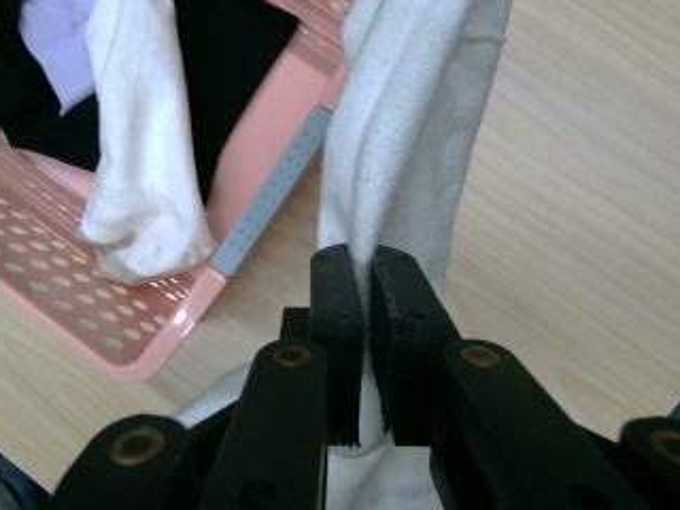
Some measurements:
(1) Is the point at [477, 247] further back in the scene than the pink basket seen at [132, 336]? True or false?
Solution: true
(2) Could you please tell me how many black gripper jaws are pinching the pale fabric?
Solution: Two jaws
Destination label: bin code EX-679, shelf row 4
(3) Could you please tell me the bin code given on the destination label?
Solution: EX-679
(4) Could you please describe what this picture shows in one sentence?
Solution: A black gripper holds a piece of whitish fabric above a light wood-look surface, beside a pink basket containing white, black and lavender fabric items.
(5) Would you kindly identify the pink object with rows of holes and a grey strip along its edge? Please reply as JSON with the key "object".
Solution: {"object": "basket"}
